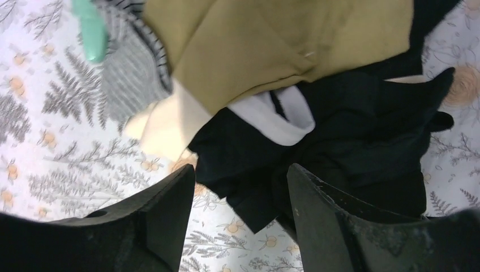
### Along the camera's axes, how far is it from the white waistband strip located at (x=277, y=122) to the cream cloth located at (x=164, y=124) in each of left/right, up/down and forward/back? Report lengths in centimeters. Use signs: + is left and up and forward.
8.9, 0.0, 2.7

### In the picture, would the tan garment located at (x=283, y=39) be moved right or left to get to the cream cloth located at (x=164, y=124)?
left

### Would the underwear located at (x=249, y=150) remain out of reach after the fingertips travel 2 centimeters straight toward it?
Yes.

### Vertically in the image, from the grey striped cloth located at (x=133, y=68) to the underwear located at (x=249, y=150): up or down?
down

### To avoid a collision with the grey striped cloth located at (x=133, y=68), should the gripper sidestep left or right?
right

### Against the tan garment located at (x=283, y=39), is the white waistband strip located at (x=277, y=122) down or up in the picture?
down

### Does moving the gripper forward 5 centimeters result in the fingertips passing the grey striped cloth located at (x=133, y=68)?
No.

